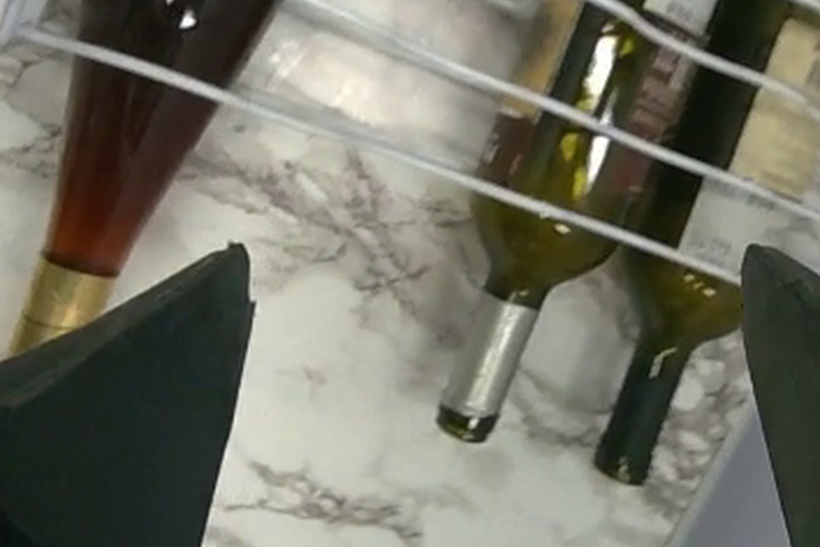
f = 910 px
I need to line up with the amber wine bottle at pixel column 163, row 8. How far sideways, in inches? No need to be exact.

For the fingers to line up with the amber wine bottle at pixel column 163, row 8, the hand should shift 5 inches left.

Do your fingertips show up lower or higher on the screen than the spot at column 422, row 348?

In the image, the fingertips appear higher than the spot at column 422, row 348.

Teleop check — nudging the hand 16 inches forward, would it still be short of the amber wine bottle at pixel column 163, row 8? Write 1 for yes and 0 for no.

0

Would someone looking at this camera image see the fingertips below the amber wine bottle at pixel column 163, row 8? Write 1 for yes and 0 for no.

1.

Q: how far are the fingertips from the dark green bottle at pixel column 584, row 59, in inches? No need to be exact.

From the end effector fingertips to the dark green bottle at pixel column 584, row 59 it is 10 inches.

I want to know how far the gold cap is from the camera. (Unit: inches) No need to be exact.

From the viewpoint of this photo, the gold cap is 13 inches away.

